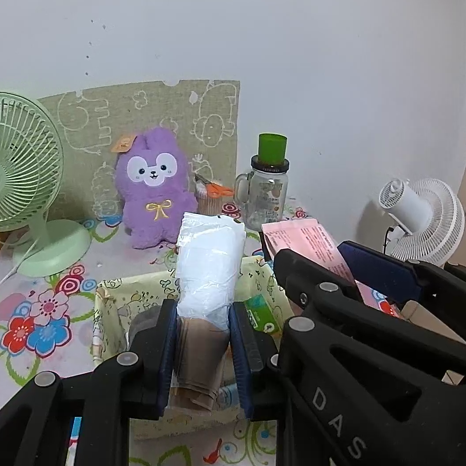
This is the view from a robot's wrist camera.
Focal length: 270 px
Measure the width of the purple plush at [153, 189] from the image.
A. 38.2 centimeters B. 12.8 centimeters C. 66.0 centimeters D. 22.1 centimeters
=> B.
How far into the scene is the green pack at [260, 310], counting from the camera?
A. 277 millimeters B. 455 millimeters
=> A.
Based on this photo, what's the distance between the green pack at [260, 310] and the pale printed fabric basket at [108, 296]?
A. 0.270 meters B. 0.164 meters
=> B.
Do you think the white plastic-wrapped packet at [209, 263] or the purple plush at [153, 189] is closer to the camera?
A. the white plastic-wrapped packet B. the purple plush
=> A.
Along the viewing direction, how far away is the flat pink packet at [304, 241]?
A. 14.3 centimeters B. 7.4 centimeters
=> A.
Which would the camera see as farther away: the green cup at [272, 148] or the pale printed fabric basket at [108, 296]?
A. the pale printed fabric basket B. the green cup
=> B.
